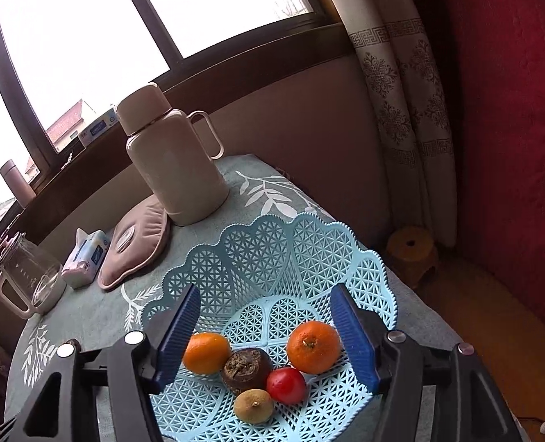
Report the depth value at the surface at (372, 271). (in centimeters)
Roughly 16.3 cm.
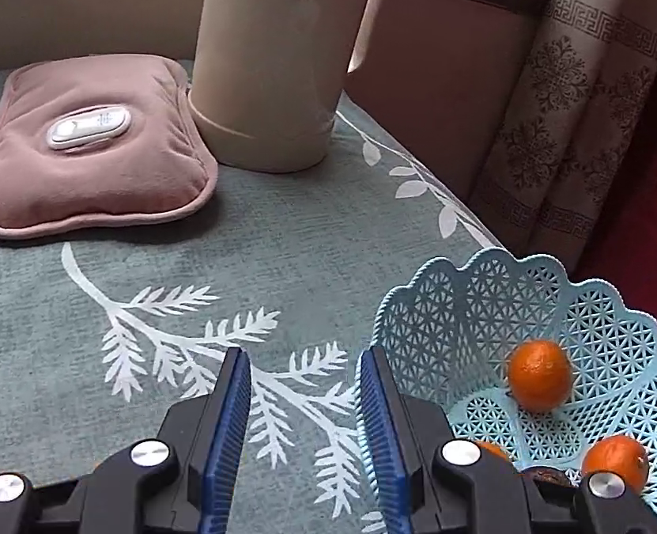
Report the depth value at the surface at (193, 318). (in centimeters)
Roughly 24.7 cm.
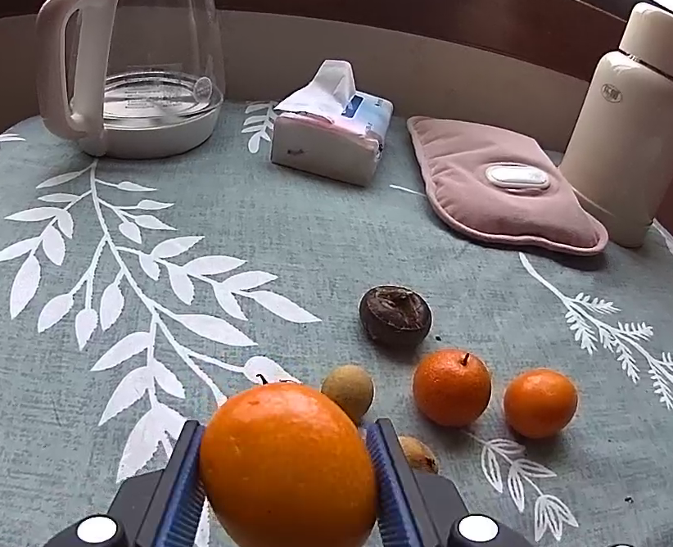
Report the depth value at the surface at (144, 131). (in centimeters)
Roughly 40.5 cm.
